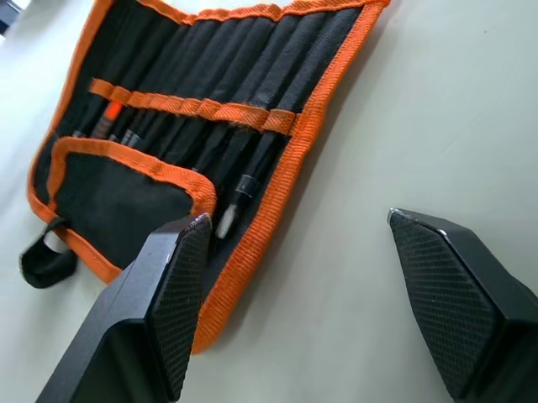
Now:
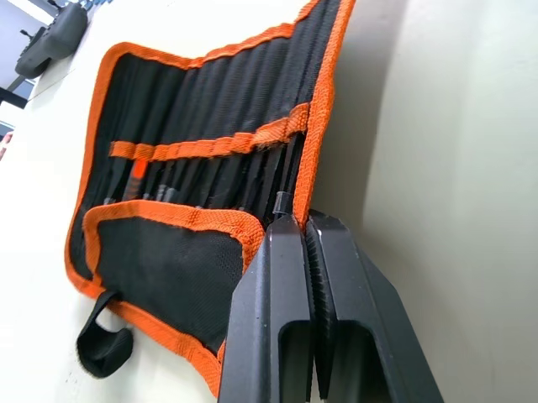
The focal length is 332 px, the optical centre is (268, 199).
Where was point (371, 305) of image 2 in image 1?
on the gripper
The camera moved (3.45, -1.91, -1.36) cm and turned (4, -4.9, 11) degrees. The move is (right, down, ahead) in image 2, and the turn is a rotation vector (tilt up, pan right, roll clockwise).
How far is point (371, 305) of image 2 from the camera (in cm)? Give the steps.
Same point in image 1: it moves with the camera, so can't triangulate
Depth ≈ 6.1 cm
